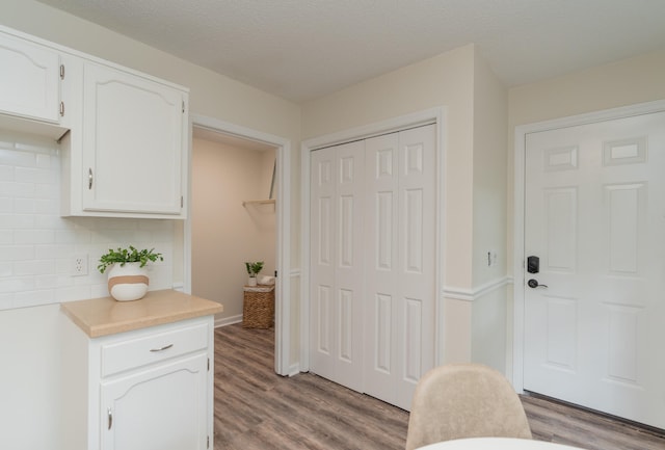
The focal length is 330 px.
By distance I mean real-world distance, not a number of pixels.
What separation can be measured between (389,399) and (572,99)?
104 inches

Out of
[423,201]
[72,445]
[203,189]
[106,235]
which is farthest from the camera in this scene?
[203,189]

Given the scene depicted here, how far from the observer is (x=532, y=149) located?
8.71 feet

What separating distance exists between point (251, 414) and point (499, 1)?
2927 millimetres

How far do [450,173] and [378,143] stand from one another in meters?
0.65

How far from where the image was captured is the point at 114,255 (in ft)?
5.87

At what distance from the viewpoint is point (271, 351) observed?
3.56 m

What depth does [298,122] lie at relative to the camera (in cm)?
312

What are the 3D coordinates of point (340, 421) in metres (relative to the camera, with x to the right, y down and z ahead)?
(0.05, 1.34, 2.26)

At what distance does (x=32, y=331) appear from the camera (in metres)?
1.67

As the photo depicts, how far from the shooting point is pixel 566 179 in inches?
98.7

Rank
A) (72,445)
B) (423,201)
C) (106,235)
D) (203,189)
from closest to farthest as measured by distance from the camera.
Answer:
(72,445)
(106,235)
(423,201)
(203,189)

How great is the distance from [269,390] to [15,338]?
1694 mm

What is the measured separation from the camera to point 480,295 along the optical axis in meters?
2.19

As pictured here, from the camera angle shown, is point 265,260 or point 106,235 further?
point 265,260

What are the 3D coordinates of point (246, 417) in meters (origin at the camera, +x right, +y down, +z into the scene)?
(-0.60, 1.34, 2.30)

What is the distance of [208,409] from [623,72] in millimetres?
3375

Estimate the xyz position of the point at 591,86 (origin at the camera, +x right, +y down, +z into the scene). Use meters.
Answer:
(1.88, -1.00, 2.40)

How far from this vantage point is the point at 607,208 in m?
2.35

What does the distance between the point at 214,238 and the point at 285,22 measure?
10.5 feet

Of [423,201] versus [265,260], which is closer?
[423,201]

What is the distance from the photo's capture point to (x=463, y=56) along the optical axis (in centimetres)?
210

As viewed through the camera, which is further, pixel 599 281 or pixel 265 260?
pixel 265 260
